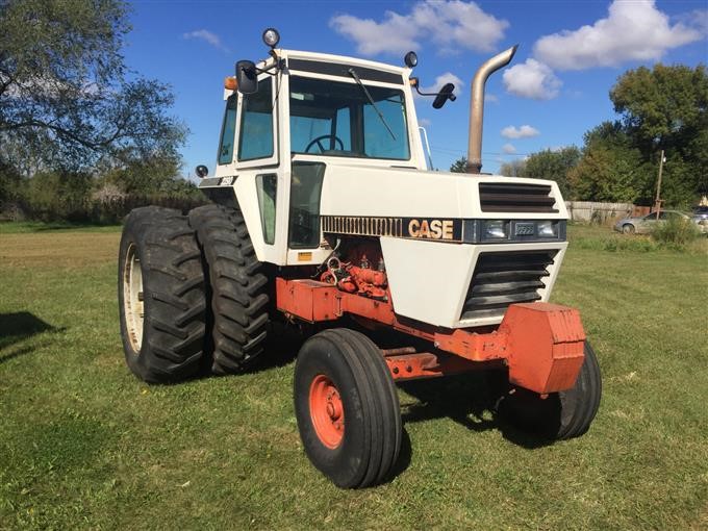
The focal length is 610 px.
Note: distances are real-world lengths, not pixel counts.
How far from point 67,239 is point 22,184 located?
14.0m

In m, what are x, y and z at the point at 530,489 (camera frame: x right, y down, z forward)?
(1.04, 1.32, 3.59)

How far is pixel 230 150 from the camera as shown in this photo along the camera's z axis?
5.55m

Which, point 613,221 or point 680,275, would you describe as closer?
point 680,275

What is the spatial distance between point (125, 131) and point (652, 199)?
1528 inches

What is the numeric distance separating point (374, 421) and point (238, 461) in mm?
1051

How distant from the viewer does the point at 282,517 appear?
3.24 m

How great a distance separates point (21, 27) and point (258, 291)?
76.1ft

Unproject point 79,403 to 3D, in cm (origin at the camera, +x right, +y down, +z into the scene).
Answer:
(-212, 107, 472)

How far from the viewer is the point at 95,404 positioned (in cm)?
471

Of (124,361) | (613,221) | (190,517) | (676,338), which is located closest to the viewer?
(190,517)

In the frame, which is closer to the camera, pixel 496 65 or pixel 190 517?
pixel 190 517

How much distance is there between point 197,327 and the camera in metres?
4.70

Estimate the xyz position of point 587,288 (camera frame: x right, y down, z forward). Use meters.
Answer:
(4.27, 0.43, 11.14)

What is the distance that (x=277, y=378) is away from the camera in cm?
532

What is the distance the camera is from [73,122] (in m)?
25.7

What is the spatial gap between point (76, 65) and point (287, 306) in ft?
78.2

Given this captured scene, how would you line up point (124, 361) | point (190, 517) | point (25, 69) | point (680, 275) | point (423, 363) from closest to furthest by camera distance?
point (190, 517) < point (423, 363) < point (124, 361) < point (680, 275) < point (25, 69)

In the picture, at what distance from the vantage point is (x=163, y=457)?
389cm

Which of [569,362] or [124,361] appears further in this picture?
[124,361]

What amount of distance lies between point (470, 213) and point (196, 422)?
2.52 metres

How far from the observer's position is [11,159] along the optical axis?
25.8 metres

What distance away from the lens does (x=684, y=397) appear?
208 inches
